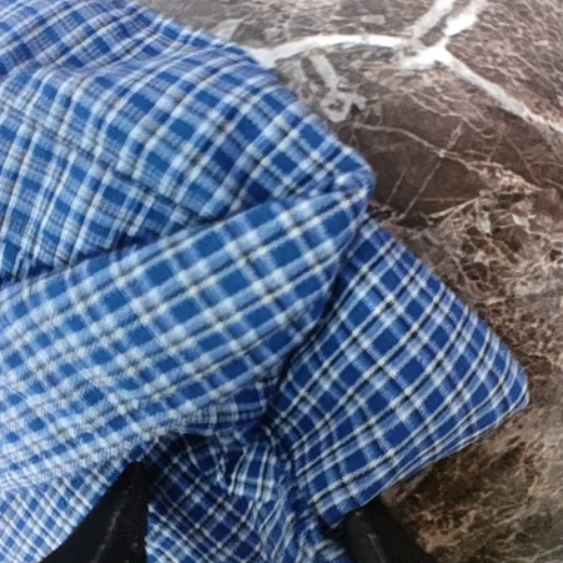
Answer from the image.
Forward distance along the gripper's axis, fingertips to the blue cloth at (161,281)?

roughly 6 mm

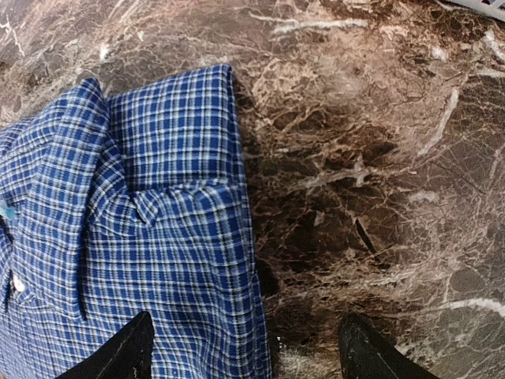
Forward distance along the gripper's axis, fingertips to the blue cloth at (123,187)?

roughly 36 mm

